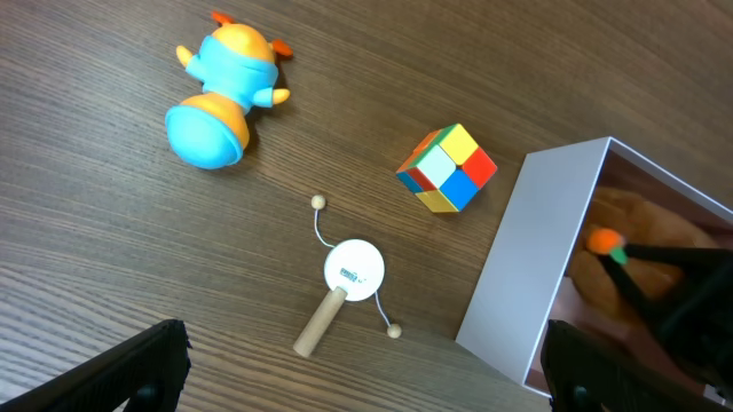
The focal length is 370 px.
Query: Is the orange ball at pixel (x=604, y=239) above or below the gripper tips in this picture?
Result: above
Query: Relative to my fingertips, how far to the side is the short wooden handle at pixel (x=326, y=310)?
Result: 3.1 cm to the left
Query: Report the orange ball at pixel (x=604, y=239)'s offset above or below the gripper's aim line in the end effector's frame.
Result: 7.8 cm down
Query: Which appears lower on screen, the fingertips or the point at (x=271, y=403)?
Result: the point at (x=271, y=403)
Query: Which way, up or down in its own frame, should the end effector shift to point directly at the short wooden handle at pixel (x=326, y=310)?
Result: down
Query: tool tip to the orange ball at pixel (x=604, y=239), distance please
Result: 26.8 cm
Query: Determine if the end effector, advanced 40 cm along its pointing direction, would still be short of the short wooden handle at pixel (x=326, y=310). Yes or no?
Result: no
